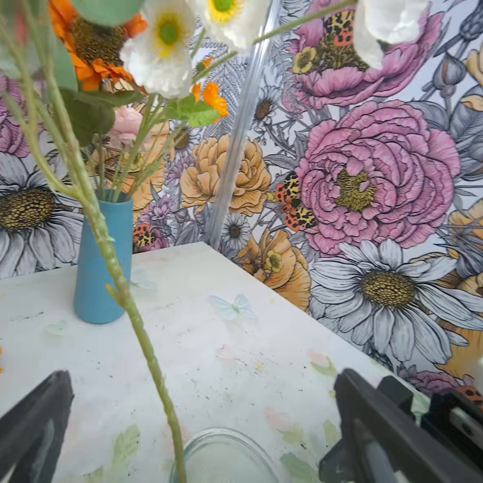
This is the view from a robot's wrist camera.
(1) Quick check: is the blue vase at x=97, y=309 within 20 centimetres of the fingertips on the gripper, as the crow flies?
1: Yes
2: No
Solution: 2
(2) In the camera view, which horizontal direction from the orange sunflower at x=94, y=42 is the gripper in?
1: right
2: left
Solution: 1
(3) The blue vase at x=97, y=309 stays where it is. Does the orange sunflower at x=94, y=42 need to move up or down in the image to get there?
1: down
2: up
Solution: 1
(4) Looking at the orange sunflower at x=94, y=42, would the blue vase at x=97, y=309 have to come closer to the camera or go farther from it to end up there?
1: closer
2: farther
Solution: 1
